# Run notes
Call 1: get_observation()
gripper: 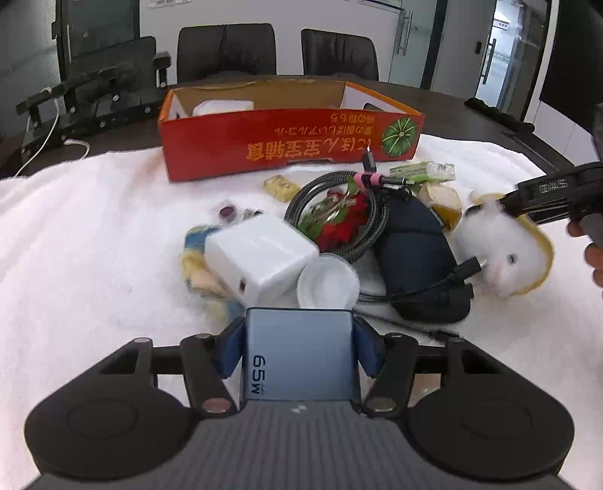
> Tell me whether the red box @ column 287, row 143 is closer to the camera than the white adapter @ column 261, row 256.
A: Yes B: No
B
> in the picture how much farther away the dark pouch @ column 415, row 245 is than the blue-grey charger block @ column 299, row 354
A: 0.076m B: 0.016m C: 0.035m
A
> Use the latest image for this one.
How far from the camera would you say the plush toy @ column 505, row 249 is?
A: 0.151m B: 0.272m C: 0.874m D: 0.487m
A
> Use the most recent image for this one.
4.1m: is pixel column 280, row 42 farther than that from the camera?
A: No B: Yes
A
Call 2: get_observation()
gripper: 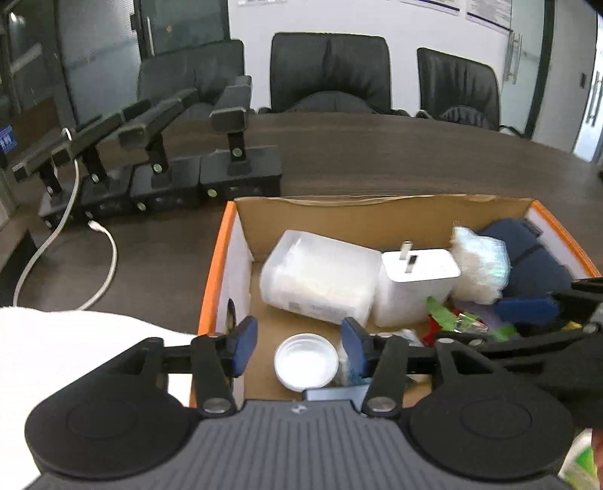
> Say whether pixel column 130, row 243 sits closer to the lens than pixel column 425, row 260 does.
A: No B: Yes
A
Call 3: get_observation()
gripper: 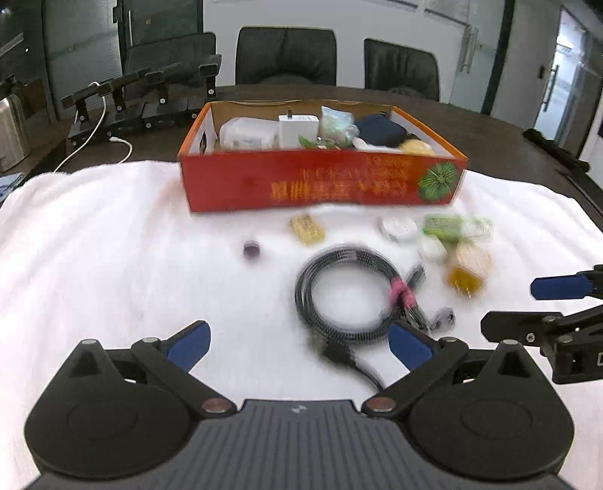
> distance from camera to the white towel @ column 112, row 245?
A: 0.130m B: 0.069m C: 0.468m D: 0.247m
D
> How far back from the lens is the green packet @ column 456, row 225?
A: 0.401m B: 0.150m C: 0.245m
C
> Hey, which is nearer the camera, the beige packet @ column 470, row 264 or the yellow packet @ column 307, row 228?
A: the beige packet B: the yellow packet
A
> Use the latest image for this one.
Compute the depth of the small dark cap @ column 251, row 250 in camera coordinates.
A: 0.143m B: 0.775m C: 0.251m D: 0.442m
C
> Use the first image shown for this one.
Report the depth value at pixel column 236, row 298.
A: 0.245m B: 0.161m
B
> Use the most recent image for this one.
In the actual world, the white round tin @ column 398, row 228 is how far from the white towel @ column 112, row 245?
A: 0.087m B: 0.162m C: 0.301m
C
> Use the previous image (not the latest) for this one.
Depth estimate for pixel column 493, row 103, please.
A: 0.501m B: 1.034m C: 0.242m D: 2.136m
B
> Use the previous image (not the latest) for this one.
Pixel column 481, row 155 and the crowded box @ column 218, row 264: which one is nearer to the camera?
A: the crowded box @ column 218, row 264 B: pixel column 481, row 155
A
